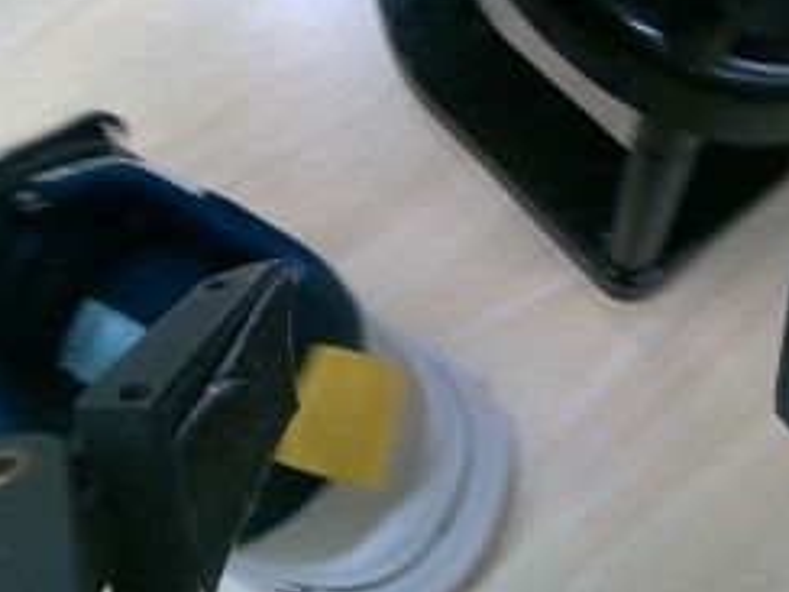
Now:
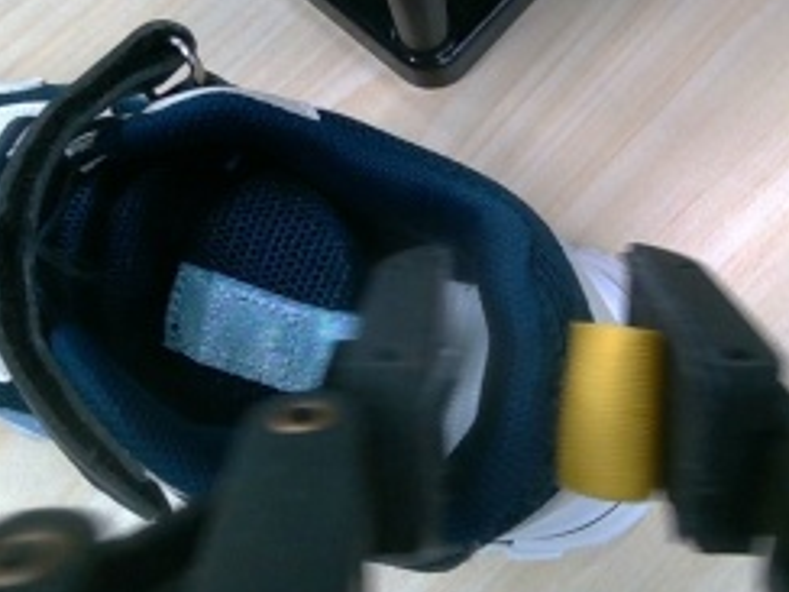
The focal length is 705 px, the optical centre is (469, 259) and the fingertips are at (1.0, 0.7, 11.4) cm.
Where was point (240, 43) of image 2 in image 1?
[454, 234]
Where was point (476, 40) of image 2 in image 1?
[671, 266]
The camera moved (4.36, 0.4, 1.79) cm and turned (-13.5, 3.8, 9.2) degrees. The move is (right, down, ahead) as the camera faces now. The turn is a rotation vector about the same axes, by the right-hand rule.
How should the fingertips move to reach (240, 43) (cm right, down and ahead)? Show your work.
Match in image 1: (454, 234)
Lens distortion: small
Corrected for the turn = (454, 234) rotated by (13.5, -3.8, -9.2) degrees = (388, 70)
Parallax in x = 388 - 240 = 148 px
Pixels from centre = 388 - 469 = -81 px
Depth = (focal length × move right - pixels from centre × move ahead) / parallax = (705 × 4.36 - (-81) × 1.79) / 148 = (3073.8 - (-144.99)) / 148 = 3218.79 / 148 = 21.7 cm
Right of the camera = (x - centre x) × depth / focal length = (240 - 469) × 21.7 / 705 = -7.0 cm
Down from the camera = (y - centre y) × depth / focal length = (43 - 259) × 21.7 / 705 = -6.6 cm
From the fingertips = (right, down, depth) - fingertips = (-7.0, -6.6, 21.7) - (1.0, 0.7, 11.4) = (-8.0, -7.3, 10.3) cm
Between the fingers? no
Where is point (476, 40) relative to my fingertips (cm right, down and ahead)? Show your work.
Match in image 1: (671, 266)
Lens distortion: small
Corrected for the turn = (671, 266) rotated by (13.5, -3.8, -9.2) degrees = (612, 69)
Parallax in x = 612 - 476 = 136 px
Pixels from centre = 612 - 469 = 143 px
Depth = (focal length × move right - pixels from centre × move ahead) / parallax = (705 × 4.36 - 143 × 1.79) / 136 = (3073.8 - 255.97) / 136 = 2817.83 / 136 = 20.7 cm
Right of the camera = (x - centre x) × depth / focal length = (476 - 469) × 20.7 / 705 = 0.2 cm
Down from the camera = (y - centre y) × depth / focal length = (40 - 259) × 20.7 / 705 = -6.4 cm
From the fingertips = (right, down, depth) - fingertips = (0.2, -6.4, 20.7) - (1.0, 0.7, 11.4) = (-0.8, -7.1, 9.3) cm
Between the fingers? no
